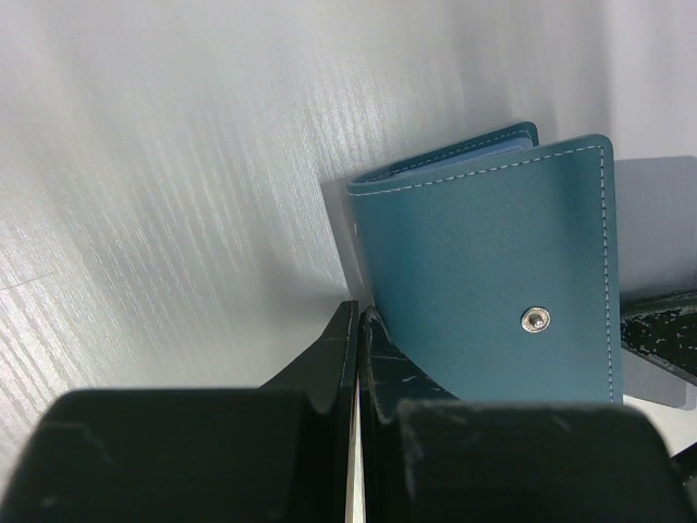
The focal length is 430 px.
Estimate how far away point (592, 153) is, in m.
0.115
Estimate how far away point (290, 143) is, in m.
0.130
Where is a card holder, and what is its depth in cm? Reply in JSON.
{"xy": [490, 250], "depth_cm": 12.4}
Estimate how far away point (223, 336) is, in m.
0.138
